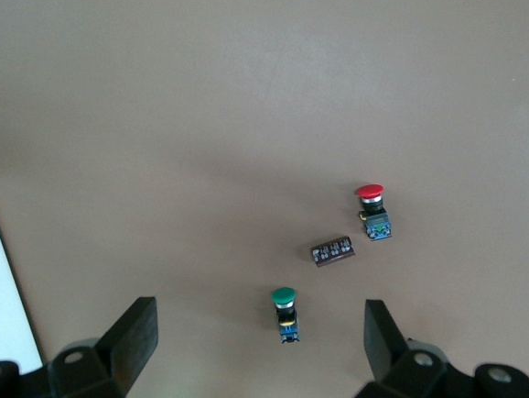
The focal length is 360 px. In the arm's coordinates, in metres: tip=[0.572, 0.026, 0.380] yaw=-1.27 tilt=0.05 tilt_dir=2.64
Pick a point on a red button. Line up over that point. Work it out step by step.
Red button: pixel (372, 191)
Where the gripper would land: (287, 180)
Offset right in the image ≈ 0.125 m
Offset up in the image ≈ -0.014 m
Image right, in the arm's axes = (cos(yaw), sin(yaw)) = (cos(-1.27), sin(-1.27)) = (0.296, -0.955)
Image up, in the arm's axes = (-sin(yaw), cos(yaw)) = (0.955, 0.296)
Move = offset right * image right + offset up * image up = 0.125 * (0.296, -0.955) + (-0.014) * (0.955, 0.296) = (0.024, -0.124) m
Goal = tip + move = (0.572, 0.026) + (0.024, -0.124) = (0.596, -0.098) m
Distance to move = sqrt(0.024^2 + (-0.124)^2) = 0.126 m
Already lined up (within 0.02 m)? 0.126 >= 0.02, so no
